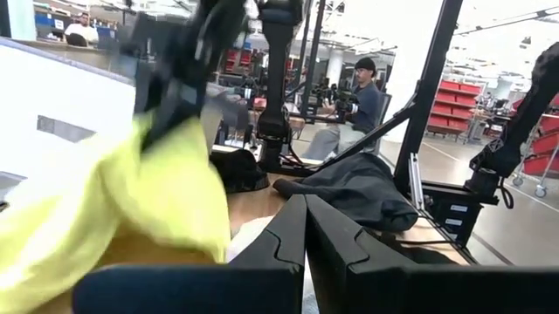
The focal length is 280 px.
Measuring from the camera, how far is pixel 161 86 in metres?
0.293

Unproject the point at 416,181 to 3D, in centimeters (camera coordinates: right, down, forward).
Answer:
(34.8, 5.7, 72.9)

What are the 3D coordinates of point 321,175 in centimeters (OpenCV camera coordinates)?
(10.2, 4.0, 72.1)

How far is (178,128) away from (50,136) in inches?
10.86

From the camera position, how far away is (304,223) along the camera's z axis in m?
0.079

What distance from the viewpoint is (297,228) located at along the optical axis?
7.5 cm

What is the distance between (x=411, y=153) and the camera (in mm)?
760

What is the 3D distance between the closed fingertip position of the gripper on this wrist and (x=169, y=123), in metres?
0.235

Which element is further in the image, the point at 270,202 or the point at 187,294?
the point at 270,202

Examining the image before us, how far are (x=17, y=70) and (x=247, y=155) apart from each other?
43.2cm

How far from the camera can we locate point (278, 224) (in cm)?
7.7

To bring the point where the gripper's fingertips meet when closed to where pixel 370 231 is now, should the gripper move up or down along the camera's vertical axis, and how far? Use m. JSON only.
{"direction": "down", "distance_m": 0.113}

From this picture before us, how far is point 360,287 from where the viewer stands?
0.178 ft

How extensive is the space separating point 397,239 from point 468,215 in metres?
0.425

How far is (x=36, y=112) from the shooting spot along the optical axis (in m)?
0.418

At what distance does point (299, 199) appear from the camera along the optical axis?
100 mm

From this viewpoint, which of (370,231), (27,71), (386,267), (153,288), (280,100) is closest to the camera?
(153,288)

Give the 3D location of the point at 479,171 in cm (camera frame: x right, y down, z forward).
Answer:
(58.1, 3.4, 82.1)

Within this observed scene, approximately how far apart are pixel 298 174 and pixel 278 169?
0.190 ft

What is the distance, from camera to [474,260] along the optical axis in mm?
498

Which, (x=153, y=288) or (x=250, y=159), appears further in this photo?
(x=250, y=159)

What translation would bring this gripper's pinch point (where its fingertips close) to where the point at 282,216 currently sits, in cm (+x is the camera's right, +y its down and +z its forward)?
(-1.0, -0.2, -2.6)

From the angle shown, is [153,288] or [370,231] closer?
[153,288]

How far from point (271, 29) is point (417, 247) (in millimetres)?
517

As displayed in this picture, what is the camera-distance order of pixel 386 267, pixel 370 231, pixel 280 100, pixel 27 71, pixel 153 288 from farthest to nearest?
pixel 280 100, pixel 370 231, pixel 27 71, pixel 386 267, pixel 153 288

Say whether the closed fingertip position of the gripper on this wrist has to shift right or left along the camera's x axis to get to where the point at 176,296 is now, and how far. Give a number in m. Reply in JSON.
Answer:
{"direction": "left", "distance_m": 0.023}

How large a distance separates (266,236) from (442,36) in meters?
0.794
